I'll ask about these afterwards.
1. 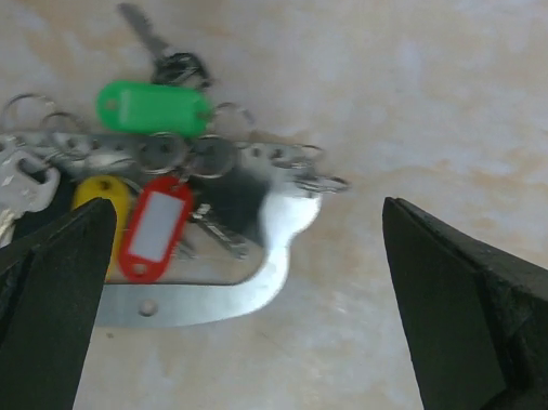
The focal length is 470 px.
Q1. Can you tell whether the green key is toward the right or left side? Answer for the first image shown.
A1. left

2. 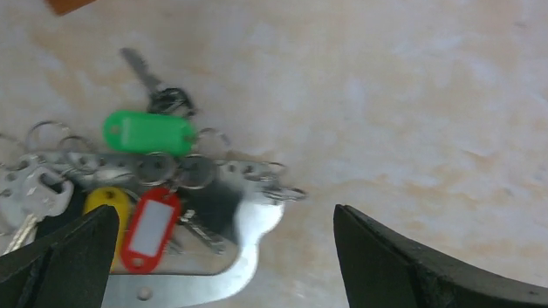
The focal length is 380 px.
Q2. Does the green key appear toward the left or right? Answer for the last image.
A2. left

